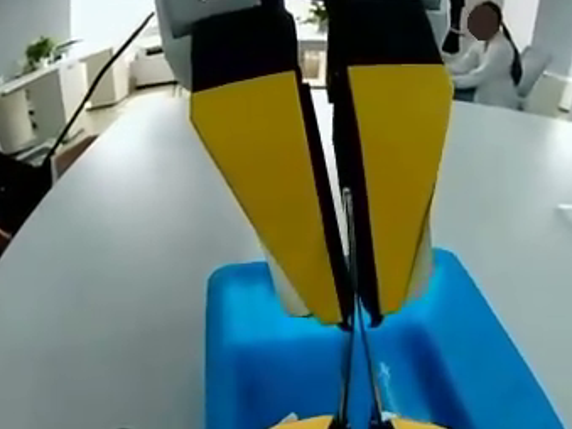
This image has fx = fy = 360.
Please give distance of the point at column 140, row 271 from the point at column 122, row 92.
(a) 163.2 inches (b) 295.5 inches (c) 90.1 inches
(a)
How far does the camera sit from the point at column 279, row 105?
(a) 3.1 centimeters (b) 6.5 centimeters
(b)
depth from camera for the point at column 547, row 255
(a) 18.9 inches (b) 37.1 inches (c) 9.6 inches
(c)
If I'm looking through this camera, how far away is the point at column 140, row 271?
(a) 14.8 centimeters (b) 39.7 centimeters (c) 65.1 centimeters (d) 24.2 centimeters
(d)
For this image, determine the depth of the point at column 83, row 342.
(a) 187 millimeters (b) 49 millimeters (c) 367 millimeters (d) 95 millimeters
(a)
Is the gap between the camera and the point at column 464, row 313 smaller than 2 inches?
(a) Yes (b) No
(b)
